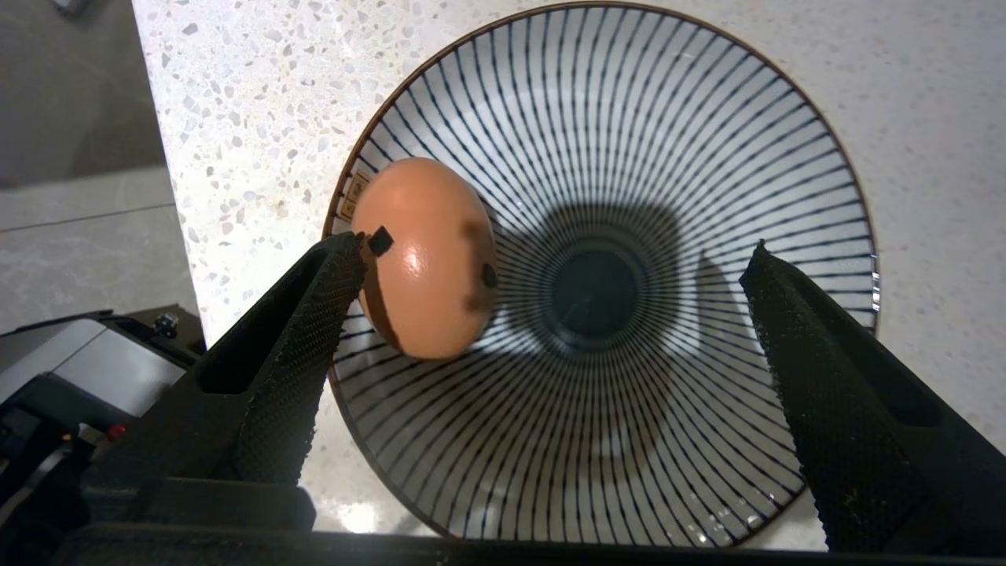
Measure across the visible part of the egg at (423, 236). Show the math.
Actual span ≈ 5.7 cm
Opposite edges: (415, 158), (437, 359)
Span in pixels = √((437 - 415)² + (359 - 158)²) = 202 px
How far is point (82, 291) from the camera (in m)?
0.924
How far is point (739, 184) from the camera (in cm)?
17.7
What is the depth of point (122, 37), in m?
0.930
